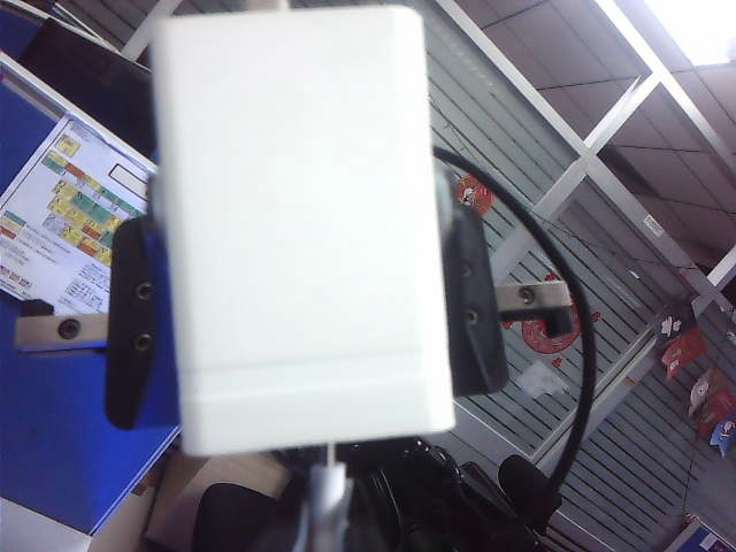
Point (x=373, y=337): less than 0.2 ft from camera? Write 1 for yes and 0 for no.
0

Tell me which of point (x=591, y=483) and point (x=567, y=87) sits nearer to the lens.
point (x=591, y=483)

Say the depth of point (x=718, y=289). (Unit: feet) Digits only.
7.4

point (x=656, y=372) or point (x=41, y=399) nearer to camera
point (x=41, y=399)

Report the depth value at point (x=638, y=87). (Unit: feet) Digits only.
6.6

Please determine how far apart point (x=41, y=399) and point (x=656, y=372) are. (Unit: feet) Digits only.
7.8

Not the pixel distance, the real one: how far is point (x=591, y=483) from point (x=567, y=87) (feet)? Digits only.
6.9

